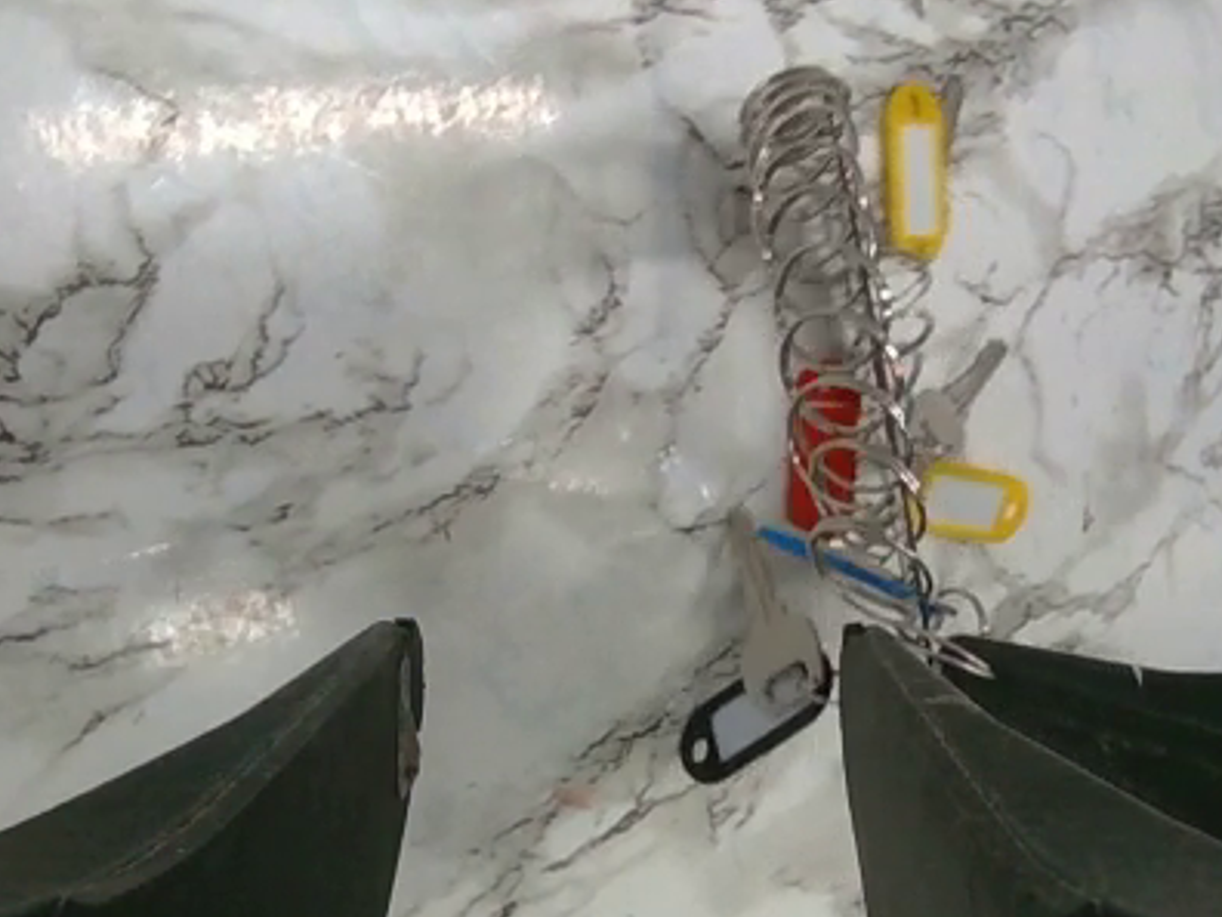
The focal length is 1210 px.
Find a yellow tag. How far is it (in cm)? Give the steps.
Position in the image: (911, 112)
Opposite edges: (912, 84), (918, 257)
Apparent size = sqrt((918 - 912)**2 + (257 - 84)**2) = 173 px
Physical size ~ 4.7 cm
Depth = focal length * physical size / apparent size = 1210 * 4.7 / 173 = 32.9 cm
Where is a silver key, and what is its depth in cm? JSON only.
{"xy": [782, 659], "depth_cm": 31.2}
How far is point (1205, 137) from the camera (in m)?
0.442
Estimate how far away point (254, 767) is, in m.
0.097
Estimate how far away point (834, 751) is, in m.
0.348
